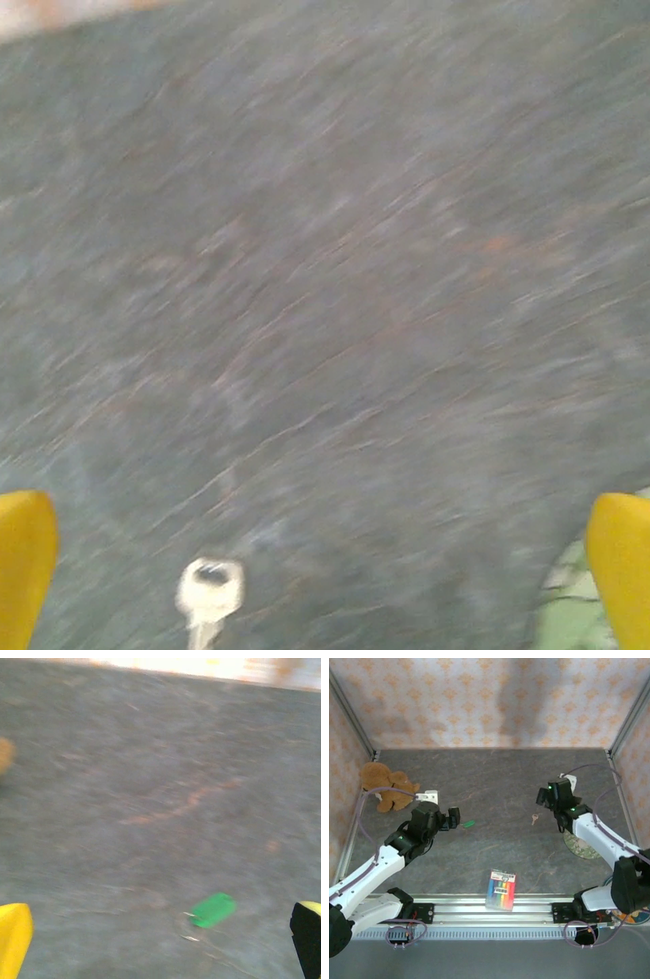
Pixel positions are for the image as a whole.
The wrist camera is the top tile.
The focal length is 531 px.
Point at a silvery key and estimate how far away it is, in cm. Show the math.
Pixel: (209, 590)
Opposite edges: (175, 603), (241, 603)
Size in pixels = 241 − 175 = 66 px
True size ≈ 2.8 cm
Distance from the camera = focal length × true size ÷ size in pixels = 531 × 2.8 ÷ 66 = 22.5 cm
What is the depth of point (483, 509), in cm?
22.3
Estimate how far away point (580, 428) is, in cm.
23.3
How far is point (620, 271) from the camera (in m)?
0.262
